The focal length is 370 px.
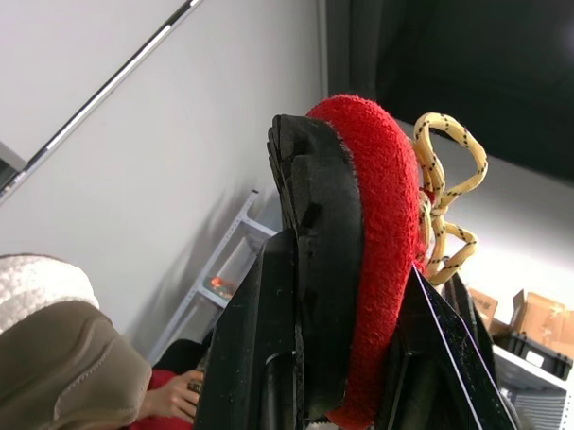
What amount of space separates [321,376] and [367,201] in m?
0.03

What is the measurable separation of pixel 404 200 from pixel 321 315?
0.02 metres

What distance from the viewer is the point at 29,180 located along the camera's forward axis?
1.02 metres

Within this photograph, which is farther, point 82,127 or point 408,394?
point 82,127

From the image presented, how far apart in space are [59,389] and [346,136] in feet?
0.66

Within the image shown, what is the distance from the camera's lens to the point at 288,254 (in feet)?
0.25

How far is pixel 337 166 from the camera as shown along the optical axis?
0.07 m

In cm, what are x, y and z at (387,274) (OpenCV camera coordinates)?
(1.7, 1.0, 6.3)

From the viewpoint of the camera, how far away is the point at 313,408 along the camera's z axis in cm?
6.9

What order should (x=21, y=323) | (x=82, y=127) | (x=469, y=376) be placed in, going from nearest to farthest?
1. (x=469, y=376)
2. (x=21, y=323)
3. (x=82, y=127)

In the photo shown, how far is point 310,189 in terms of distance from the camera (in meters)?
0.07

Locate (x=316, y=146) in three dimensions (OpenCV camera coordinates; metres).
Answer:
(0.006, -0.014, 0.073)

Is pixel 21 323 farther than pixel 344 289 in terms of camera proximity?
Yes

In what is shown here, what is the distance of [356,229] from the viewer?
0.06 m

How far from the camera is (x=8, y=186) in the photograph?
3.185 feet

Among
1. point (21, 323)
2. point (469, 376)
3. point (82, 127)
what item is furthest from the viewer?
point (82, 127)

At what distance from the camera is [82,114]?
104.5cm

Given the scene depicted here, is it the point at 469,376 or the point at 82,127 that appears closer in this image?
the point at 469,376

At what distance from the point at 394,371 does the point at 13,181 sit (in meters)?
1.19

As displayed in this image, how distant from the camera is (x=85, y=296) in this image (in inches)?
8.96

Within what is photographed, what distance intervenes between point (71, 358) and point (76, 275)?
0.198 feet

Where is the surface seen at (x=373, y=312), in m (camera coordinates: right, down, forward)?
(0.015, 0.017, 0.063)
